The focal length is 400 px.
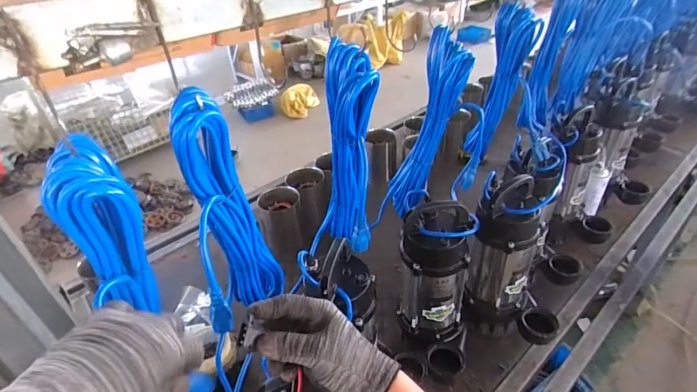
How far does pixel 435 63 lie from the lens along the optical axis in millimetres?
665

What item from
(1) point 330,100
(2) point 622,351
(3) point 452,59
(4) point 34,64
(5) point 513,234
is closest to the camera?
(4) point 34,64

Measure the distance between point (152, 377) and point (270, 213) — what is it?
2.982 feet

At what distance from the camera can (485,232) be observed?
0.766 m

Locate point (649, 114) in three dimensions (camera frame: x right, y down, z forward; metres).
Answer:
(1.239, -0.337, 1.630)

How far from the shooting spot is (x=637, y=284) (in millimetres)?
1060

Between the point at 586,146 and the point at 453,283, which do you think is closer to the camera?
the point at 453,283

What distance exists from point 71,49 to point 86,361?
26.9cm

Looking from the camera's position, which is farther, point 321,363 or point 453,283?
point 453,283

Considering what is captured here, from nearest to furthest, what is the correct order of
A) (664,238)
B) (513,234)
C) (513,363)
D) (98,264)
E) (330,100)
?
(98,264) → (330,100) → (513,234) → (513,363) → (664,238)

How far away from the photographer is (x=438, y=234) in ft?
2.356

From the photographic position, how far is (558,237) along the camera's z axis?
46.68 inches

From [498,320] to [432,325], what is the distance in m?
0.180

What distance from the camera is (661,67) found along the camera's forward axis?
1449mm

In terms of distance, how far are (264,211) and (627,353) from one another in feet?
6.578

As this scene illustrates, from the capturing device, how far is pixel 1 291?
1.363 ft

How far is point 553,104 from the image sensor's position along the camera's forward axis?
3.573 feet

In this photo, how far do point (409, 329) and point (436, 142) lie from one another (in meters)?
0.399

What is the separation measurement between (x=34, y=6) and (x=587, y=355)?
1091mm

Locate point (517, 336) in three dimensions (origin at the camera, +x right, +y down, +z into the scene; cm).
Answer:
(37.7, 31.4, 88.4)

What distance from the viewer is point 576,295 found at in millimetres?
1025

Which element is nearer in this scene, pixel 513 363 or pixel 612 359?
pixel 513 363

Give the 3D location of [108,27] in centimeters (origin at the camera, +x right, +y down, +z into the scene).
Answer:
(-22.3, -15.6, 36.8)
